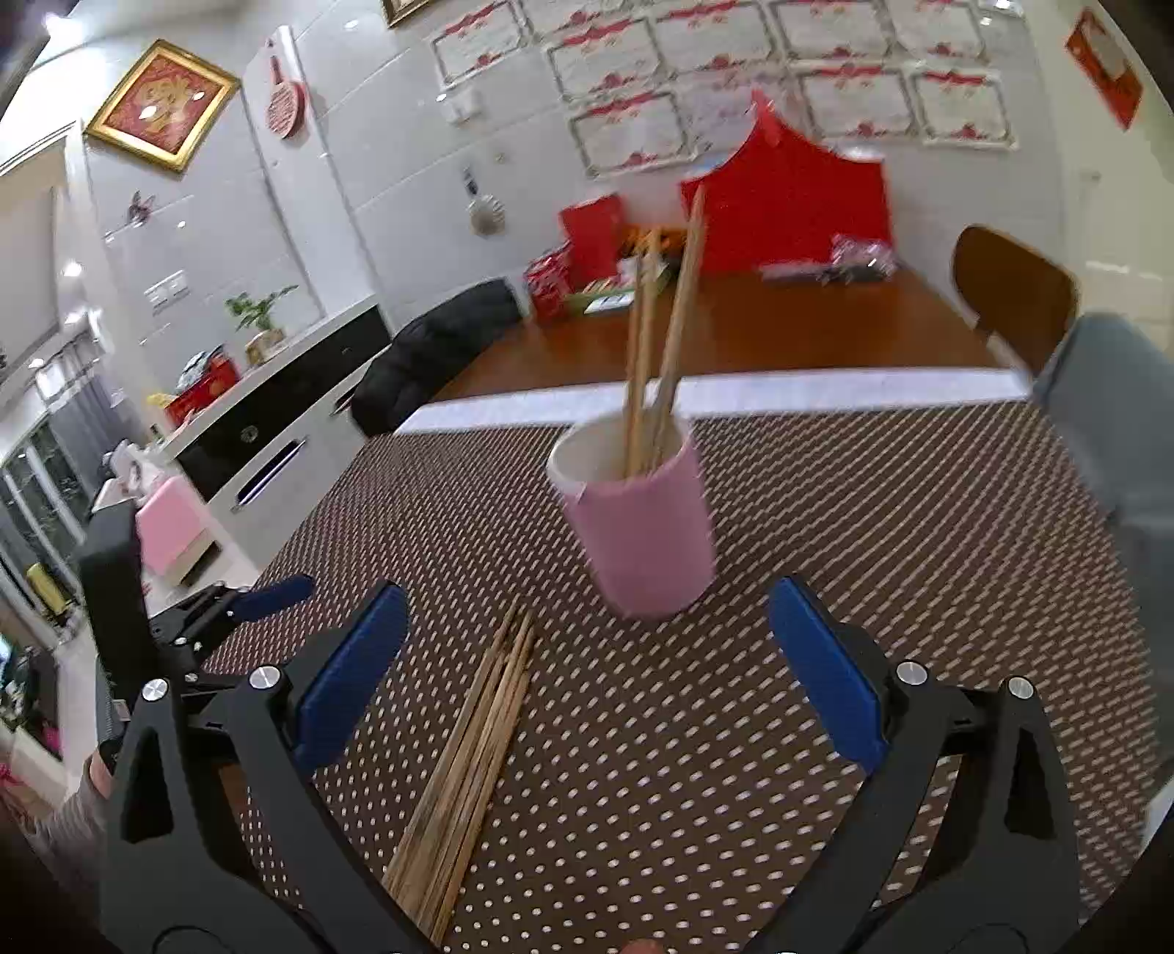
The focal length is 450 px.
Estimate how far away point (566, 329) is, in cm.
79.6
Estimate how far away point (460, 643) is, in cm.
29.9
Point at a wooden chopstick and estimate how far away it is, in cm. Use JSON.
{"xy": [674, 336], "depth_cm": 23.3}
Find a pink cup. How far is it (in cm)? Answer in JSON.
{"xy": [642, 531], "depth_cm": 22.5}
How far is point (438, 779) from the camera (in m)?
0.20
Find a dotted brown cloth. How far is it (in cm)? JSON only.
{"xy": [674, 783], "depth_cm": 18.7}
